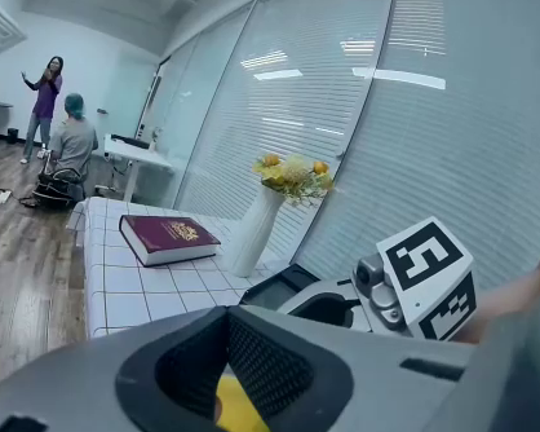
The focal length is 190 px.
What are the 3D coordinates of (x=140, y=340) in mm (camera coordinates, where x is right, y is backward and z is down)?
(-47, -56, 49)

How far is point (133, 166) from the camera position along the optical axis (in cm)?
139.6

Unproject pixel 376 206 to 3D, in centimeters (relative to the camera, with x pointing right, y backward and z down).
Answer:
(33.8, -60.9, -2.9)

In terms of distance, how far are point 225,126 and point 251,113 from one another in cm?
22.5

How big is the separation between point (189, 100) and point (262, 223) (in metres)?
1.74

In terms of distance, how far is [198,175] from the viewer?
128.2cm

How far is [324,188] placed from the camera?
16.79 inches

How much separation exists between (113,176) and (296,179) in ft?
8.48

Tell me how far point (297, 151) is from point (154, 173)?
1.78 m

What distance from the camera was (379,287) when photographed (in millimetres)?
169

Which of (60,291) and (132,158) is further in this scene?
(132,158)

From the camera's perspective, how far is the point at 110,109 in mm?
2600

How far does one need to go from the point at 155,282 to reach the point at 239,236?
9.04 inches

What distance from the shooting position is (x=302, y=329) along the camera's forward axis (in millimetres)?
80

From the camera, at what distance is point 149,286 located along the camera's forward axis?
0.30 m

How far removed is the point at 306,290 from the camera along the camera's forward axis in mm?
223

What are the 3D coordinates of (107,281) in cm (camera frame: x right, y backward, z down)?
(-26.7, -24.8, 11.5)

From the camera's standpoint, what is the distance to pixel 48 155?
1042 mm

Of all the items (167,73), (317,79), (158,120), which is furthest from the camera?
(167,73)

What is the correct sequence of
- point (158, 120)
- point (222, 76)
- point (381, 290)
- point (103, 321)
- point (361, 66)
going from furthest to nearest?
point (158, 120) > point (222, 76) > point (361, 66) > point (103, 321) > point (381, 290)

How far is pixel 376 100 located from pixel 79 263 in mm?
1838
